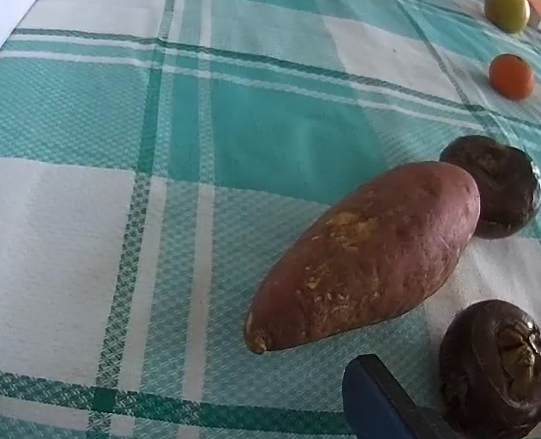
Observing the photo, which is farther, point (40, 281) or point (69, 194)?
point (69, 194)

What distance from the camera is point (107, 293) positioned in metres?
0.13

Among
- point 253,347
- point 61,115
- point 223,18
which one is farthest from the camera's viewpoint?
point 223,18

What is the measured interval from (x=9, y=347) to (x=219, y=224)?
0.08 m

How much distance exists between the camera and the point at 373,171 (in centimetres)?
19.5

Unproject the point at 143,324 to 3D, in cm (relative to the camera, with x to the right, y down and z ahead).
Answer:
(-3.4, 2.9, 12.4)

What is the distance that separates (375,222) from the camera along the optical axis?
0.416ft

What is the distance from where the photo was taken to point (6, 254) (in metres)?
0.12

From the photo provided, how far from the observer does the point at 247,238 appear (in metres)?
0.15

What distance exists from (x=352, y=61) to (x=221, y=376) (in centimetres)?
19.9

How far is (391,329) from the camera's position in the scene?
146mm

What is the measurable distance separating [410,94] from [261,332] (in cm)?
18.6

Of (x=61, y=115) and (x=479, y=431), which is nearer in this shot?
(x=479, y=431)

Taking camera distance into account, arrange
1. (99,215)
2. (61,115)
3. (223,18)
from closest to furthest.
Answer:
(99,215), (61,115), (223,18)

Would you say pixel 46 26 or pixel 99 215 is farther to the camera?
pixel 46 26

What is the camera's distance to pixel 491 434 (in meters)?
0.12

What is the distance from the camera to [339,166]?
0.19 metres

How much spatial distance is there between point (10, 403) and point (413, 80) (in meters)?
0.26

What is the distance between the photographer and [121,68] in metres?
0.20

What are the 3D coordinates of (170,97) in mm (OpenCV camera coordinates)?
(-41, -52, 192)

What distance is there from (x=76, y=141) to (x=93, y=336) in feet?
0.26

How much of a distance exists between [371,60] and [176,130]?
0.14 metres

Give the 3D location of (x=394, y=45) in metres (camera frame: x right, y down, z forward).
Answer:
(0.087, -0.113, 0.292)
